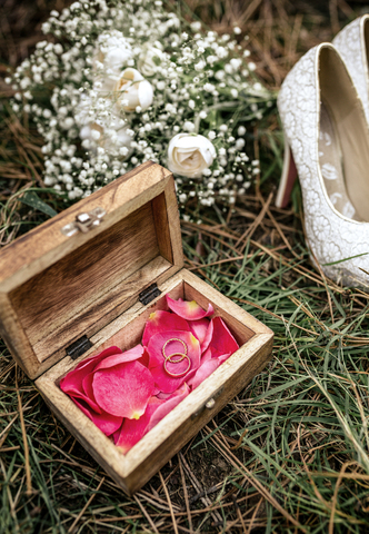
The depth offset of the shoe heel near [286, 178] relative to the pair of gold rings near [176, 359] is 12.0 cm.
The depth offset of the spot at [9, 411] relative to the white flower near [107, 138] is -6.5 cm.
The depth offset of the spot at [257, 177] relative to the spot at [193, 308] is 14.6 cm.
